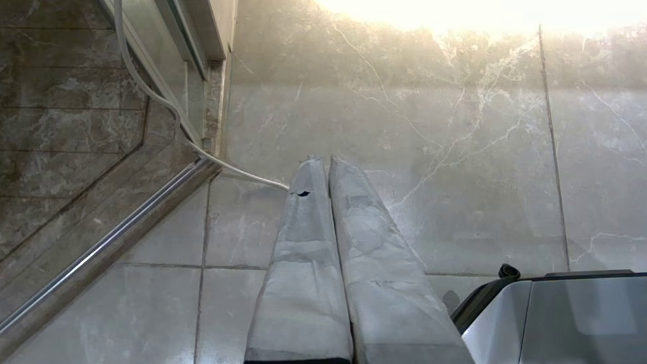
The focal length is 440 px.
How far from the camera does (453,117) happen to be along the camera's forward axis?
755mm

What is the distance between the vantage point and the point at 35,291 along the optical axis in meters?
0.596

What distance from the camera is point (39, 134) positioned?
0.666 metres

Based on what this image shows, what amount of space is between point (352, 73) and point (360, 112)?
0.234ft

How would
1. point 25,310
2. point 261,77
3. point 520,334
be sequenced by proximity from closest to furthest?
point 520,334 < point 25,310 < point 261,77

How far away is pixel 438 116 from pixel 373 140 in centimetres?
11.9

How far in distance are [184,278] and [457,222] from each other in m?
0.431

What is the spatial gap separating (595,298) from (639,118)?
0.475 m

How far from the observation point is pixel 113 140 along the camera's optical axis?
2.203 ft

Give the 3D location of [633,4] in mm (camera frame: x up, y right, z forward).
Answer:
(317, 551, 844)

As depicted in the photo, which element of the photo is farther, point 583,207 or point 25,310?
point 583,207

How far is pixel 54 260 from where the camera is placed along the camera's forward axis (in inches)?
24.02

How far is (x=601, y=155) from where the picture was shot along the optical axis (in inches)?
29.69

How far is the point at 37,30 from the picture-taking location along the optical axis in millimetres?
719

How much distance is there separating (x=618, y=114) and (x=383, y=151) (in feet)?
1.323

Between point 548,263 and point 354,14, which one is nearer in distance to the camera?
point 548,263

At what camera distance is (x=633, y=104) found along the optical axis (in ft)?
2.578

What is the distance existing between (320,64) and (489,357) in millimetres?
521

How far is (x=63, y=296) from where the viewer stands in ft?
1.973

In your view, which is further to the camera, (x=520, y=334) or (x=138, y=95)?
(x=138, y=95)

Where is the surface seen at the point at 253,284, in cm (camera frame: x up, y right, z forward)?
(-15.3, -10.7, 64.4)

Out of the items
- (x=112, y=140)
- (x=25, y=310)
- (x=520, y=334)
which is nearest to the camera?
(x=520, y=334)

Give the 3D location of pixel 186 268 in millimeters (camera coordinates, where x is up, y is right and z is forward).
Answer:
(-131, -209, 643)
